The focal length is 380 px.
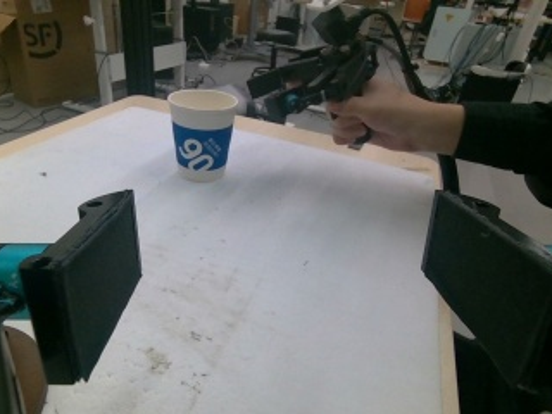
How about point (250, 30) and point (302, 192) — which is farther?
point (250, 30)

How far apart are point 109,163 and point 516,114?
458 millimetres

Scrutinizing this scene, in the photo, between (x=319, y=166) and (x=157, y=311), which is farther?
(x=319, y=166)

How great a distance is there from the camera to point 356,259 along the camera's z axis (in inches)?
13.98

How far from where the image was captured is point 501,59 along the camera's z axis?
8.944 feet

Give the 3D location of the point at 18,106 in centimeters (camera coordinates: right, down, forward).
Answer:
(-166.9, -65.4, 228.9)

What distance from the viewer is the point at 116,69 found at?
213.2cm

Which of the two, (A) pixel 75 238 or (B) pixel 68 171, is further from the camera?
(B) pixel 68 171

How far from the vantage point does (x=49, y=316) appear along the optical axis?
0.211ft

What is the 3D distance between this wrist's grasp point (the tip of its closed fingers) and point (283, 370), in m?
0.166

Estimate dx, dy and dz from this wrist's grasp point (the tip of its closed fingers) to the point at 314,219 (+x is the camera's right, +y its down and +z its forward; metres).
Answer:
(0.039, 0.006, 0.290)

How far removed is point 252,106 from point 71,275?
2140 mm

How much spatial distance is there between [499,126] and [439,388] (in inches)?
10.73

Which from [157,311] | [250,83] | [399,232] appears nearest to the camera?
[157,311]

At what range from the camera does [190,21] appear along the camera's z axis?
391.4 cm

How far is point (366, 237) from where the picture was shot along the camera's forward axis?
0.388m

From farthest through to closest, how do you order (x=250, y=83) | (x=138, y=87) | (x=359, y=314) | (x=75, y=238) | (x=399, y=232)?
(x=138, y=87), (x=250, y=83), (x=399, y=232), (x=359, y=314), (x=75, y=238)

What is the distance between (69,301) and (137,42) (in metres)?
1.430

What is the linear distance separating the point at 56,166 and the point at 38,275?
0.441 meters

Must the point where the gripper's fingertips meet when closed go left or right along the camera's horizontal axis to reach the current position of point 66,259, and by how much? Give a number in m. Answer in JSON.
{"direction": "left", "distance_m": 0.040}

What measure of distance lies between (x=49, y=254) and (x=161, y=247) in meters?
0.275

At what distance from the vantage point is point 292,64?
42.8 cm

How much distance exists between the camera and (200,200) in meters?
0.409

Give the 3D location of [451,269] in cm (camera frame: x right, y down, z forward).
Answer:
(4.2, 1.5, 9.3)

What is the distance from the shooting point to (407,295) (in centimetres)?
32.2

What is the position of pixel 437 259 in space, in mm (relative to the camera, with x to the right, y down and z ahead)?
(41, 14, 99)

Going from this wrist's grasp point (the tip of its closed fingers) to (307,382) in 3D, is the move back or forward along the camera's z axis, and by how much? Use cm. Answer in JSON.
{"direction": "forward", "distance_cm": 12.7}
